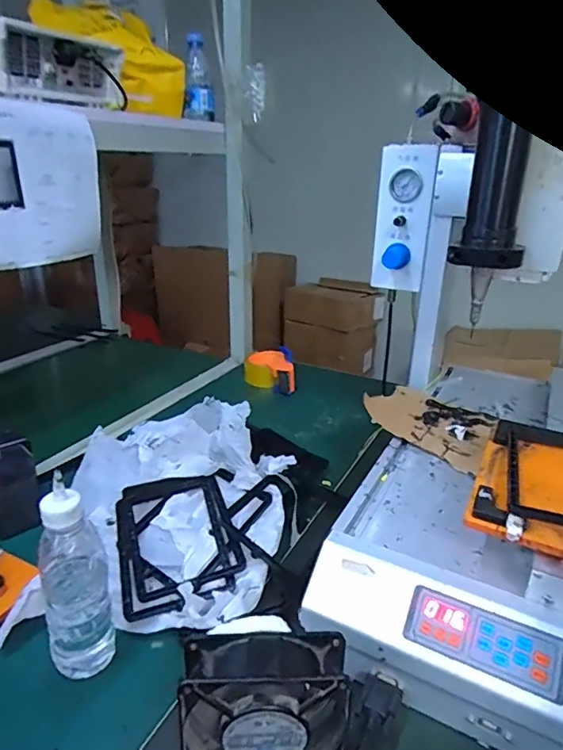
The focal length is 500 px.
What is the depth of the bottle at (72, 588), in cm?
46.2
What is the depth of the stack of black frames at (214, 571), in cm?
59.7
